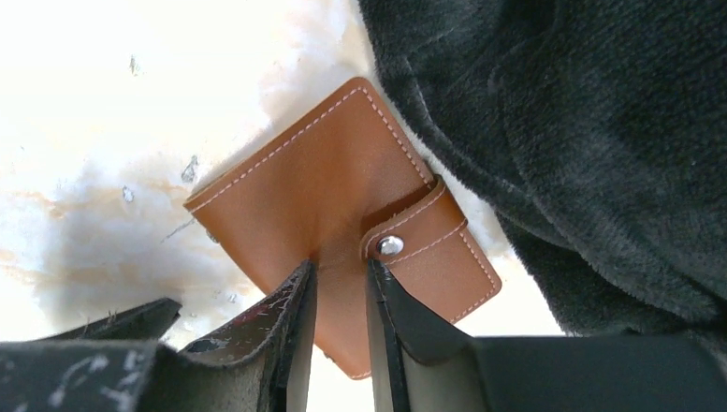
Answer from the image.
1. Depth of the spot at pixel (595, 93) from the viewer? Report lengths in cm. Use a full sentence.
Relative to the camera, the spot at pixel (595, 93) sits at a depth of 8.8 centimeters.
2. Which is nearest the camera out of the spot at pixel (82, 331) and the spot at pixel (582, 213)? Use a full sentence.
Of the spot at pixel (82, 331) and the spot at pixel (582, 213), nearest the camera position is the spot at pixel (582, 213).
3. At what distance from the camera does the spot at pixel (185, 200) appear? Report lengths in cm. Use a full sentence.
In camera coordinates, the spot at pixel (185, 200) has a depth of 15.0 centimeters.
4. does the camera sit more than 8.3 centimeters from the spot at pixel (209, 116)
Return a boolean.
True
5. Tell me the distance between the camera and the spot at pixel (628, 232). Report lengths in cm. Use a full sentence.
The z-distance from the camera to the spot at pixel (628, 232) is 11.0 centimeters.
